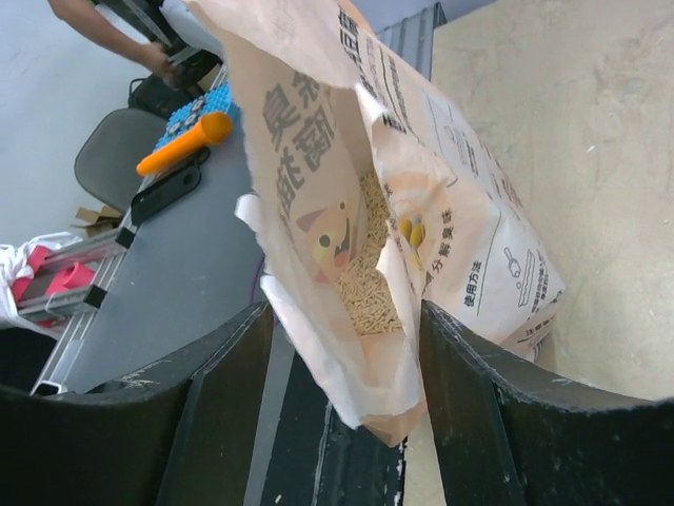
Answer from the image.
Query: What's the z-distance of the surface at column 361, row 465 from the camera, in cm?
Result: 28.7 cm
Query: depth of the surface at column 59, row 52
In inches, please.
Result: 82.2 in
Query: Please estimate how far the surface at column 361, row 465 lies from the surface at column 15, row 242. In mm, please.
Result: 2144 mm
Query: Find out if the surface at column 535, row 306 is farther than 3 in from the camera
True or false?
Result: true
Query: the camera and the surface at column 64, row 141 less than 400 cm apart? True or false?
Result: true
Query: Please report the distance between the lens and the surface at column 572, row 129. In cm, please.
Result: 34.6 cm
